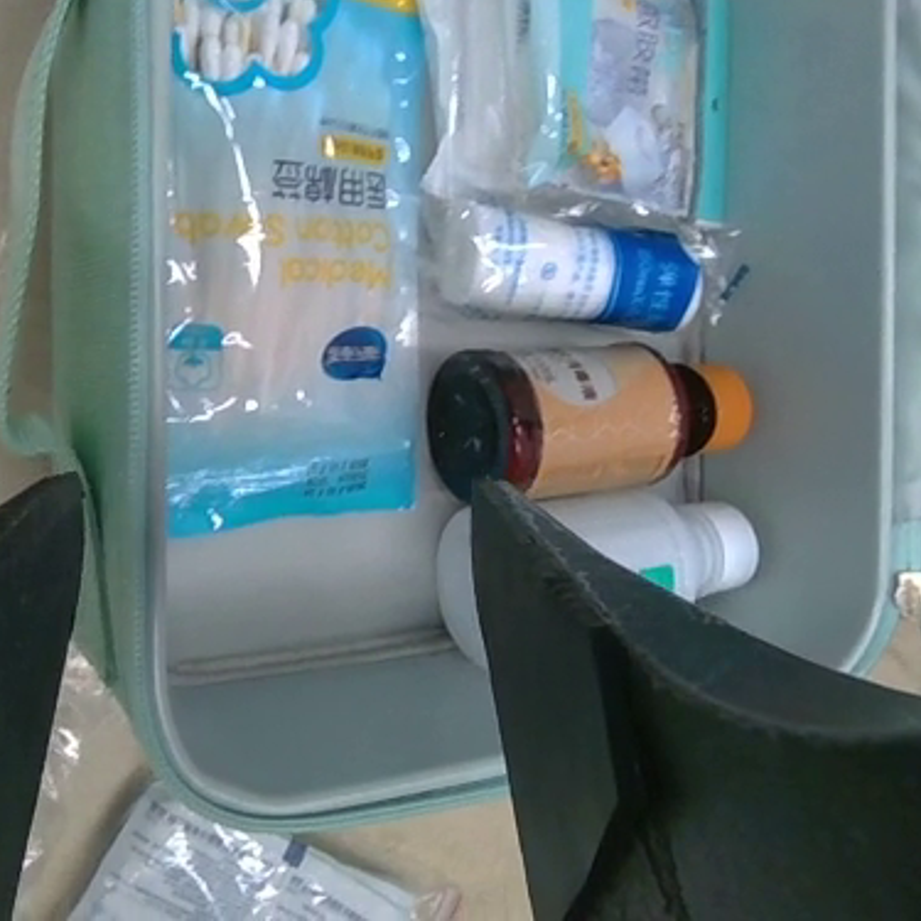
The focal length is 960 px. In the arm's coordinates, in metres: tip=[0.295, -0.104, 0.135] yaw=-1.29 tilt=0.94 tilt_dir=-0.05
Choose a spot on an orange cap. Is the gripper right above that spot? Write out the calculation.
Orange cap: pixel (735, 404)
Going straight down, the gripper lands at: (106, 439)
Gap right in the image: about 0.188 m
Gap up in the image: about 0.008 m
Image right, in the arm's axes = (cos(yaw), sin(yaw)) = (cos(-1.29), sin(-1.29)) = (0.277, -0.961)
Image up, in the arm's axes = (-sin(yaw), cos(yaw)) = (0.961, 0.277)
Move = gap right * image right + gap up * image up = 0.188 * (0.277, -0.961) + 0.008 * (0.961, 0.277) = (0.060, -0.178) m
Goal = tip + move = (0.295, -0.104) + (0.060, -0.178) = (0.355, -0.282) m
Distance to move = sqrt(0.060^2 + (-0.178)^2) = 0.188 m
Lined up (within 0.02 m)? 0.188 >= 0.02, so no
